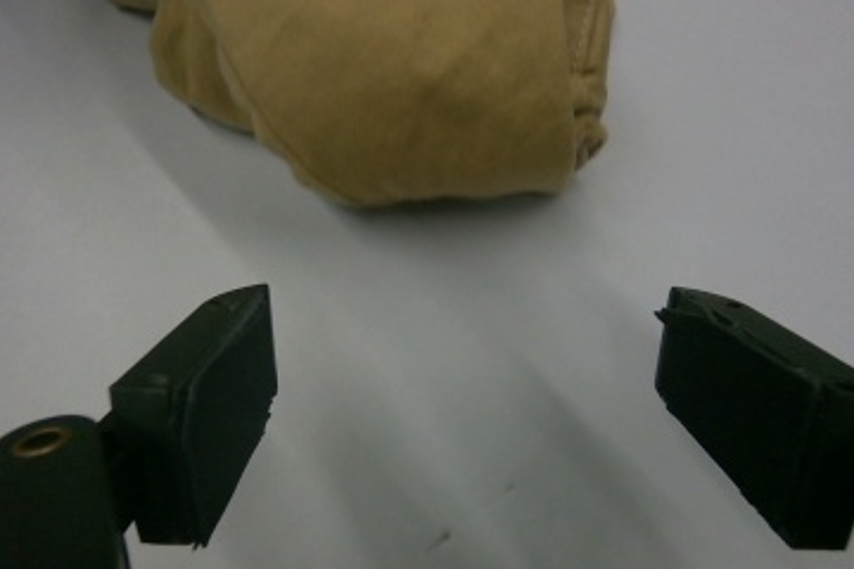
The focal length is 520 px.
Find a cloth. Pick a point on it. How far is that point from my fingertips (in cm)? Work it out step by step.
Where the fingertips would meet: at (462, 313), depth ≈ 11.2 cm
Cloth: at (423, 100), depth ≈ 10.6 cm
Ahead = object depth - fingertip depth = 10.6 - 11.2 = -0.6 cm
Right of the fingertips ≈ -0.8 cm
Down from the fingertips ≈ -4.4 cm
Total distance = sqrt(ahead^2 + right^2 + down^2) = sqrt((-0.6)^2 + (-0.8)^2 + (-4.4)^2) = 4.5 cm
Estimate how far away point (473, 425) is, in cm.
12.1
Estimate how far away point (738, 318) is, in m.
0.079
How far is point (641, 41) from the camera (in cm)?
18.5
